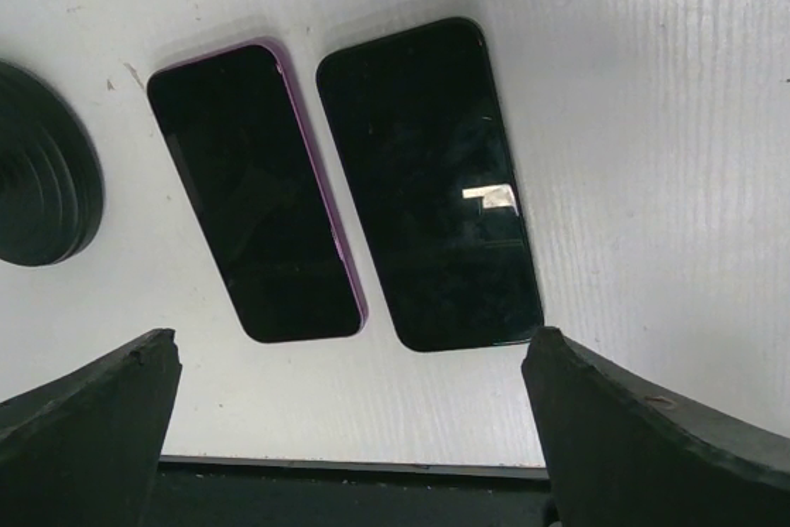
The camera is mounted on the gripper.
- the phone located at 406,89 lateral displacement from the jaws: Right: 2.0 cm
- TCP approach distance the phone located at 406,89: 13.3 cm
